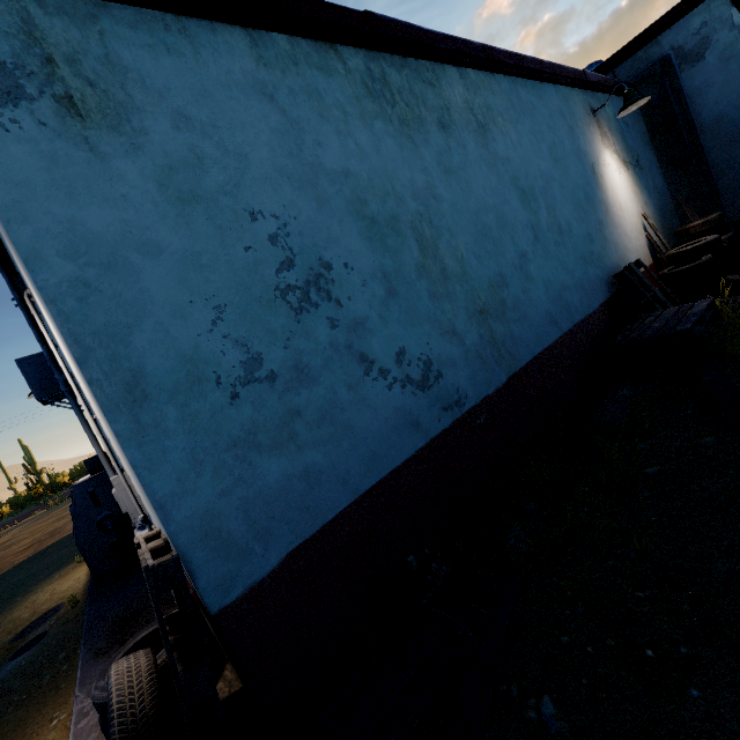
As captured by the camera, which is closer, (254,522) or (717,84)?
(254,522)

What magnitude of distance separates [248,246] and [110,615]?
479cm

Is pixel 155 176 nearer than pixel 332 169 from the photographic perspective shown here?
Yes

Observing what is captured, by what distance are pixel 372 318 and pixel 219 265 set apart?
1083 mm

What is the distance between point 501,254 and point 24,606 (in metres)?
9.73

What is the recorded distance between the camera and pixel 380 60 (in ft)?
10.8

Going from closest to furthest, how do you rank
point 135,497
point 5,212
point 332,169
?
point 5,212 < point 332,169 < point 135,497

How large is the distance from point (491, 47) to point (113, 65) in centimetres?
428

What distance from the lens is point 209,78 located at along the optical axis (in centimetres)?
230

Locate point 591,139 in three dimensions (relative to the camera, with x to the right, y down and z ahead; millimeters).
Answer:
(3579, -3728, 5980)

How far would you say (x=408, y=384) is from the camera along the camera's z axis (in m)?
2.78

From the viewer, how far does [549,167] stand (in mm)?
4895

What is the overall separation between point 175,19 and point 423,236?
213 cm

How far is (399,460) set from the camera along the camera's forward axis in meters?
2.61

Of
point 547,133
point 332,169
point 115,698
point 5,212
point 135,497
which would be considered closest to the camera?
point 5,212

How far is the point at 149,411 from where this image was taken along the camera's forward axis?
180cm

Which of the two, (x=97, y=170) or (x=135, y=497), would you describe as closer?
(x=97, y=170)

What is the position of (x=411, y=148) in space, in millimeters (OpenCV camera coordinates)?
(367, -1979, 3307)

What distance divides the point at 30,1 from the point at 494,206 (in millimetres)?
3660

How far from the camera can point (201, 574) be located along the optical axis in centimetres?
180

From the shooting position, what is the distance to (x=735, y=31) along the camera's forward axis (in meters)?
6.74

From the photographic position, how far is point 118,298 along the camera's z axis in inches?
71.1

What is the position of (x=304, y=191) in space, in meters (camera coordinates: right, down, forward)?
(-0.45, -1.23, 2.56)
